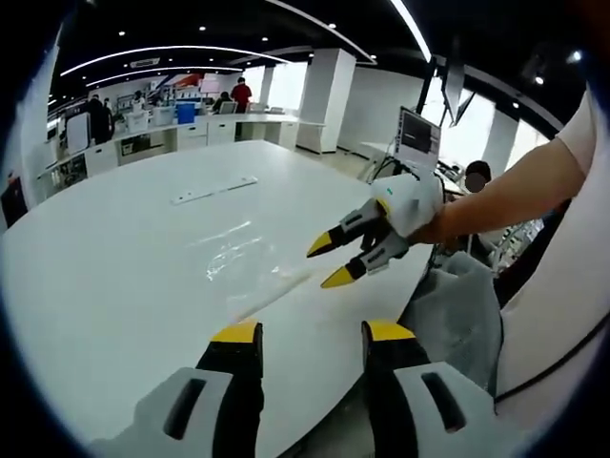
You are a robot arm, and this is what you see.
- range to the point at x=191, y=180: 59.0 centimetres
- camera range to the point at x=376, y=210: 27.2 centimetres
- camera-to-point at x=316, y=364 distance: 22.8 centimetres
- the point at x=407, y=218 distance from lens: 20.8 centimetres
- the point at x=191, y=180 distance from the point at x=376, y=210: 60.9 centimetres
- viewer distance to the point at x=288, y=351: 23.9 centimetres
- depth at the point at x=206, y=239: 38.5 centimetres
